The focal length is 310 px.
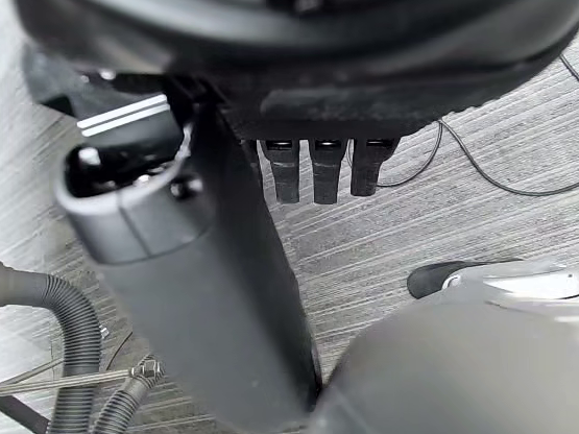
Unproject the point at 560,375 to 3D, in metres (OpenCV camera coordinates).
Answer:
(0.062, 0.036, 0.068)

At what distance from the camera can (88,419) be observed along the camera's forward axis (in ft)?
1.287

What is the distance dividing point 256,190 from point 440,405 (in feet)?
0.204

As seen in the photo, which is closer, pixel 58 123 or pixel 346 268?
pixel 346 268

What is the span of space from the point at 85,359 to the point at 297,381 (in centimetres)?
45.4

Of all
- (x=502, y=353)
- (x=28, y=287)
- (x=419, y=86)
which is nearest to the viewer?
(x=419, y=86)

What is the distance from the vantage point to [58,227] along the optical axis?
1101mm

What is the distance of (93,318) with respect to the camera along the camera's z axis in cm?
44.7

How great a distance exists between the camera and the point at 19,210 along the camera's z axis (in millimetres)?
1236

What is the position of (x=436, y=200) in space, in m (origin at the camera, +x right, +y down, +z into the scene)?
(0.271, -0.029, 0.573)

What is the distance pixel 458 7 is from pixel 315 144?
0.089 metres

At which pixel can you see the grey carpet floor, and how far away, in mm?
[486,232], 530 mm

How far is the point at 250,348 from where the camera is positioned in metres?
0.064

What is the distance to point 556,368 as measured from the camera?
7.0 cm

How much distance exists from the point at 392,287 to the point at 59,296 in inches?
20.79

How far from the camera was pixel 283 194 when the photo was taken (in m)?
0.175

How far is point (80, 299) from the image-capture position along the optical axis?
1.476 ft

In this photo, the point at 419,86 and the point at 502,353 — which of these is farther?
the point at 502,353
